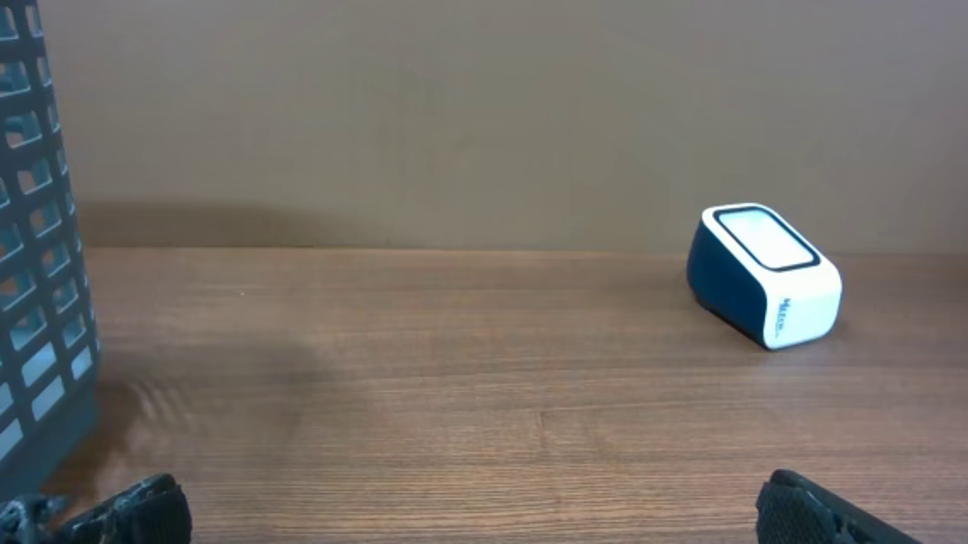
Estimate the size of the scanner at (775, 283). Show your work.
True size: about 14.3 cm
Edge pixels: (696, 231), (835, 323)
Size in pixels = sqrt((835 - 696)^2 + (323 - 231)^2) = 167 px
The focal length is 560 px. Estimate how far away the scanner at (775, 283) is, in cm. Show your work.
Depth = focal length * true size / size in pixels = 560 * 14.3 / 167 = 48.0 cm
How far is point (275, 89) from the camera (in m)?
0.54
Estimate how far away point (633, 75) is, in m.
0.56
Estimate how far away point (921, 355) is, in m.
0.47
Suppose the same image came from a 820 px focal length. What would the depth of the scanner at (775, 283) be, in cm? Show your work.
Depth = focal length * true size / size in pixels = 820 * 14.3 / 167 = 70.2 cm
